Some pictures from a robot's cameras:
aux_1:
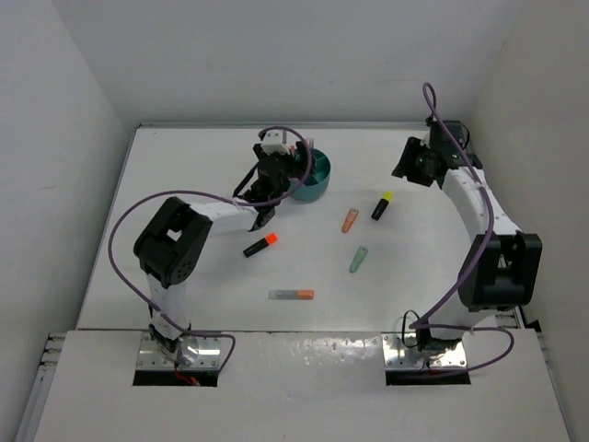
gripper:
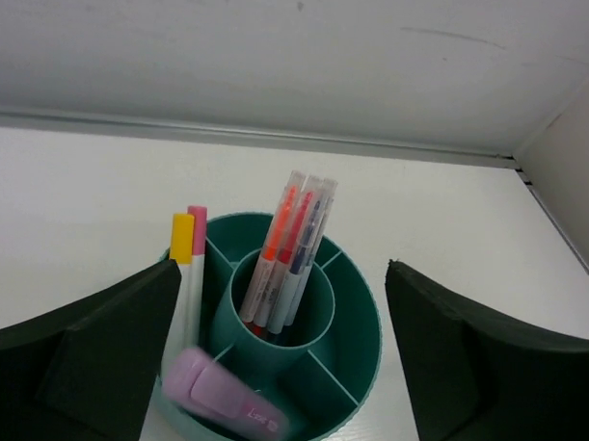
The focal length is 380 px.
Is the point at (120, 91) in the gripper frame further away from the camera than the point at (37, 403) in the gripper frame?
yes
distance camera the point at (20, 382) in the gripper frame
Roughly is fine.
7 cm
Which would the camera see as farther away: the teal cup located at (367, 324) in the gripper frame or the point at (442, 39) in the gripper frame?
the point at (442, 39) in the gripper frame
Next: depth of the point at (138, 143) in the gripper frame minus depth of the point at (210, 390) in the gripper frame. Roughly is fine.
22 cm
